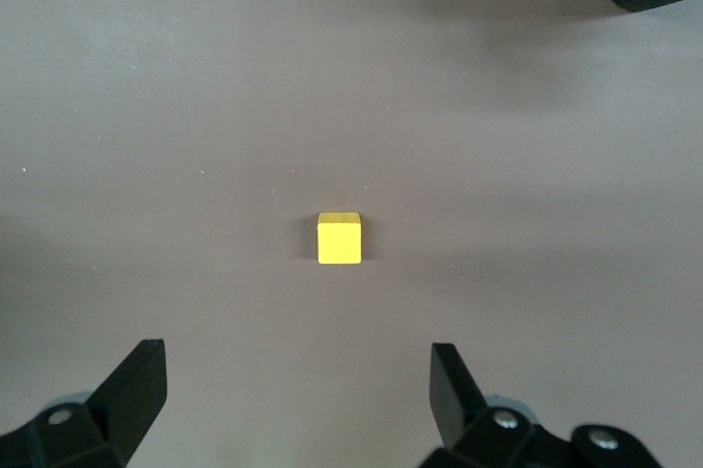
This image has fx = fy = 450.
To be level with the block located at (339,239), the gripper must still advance 350 mm.
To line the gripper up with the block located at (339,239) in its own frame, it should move 22 mm to the right and 38 mm down.
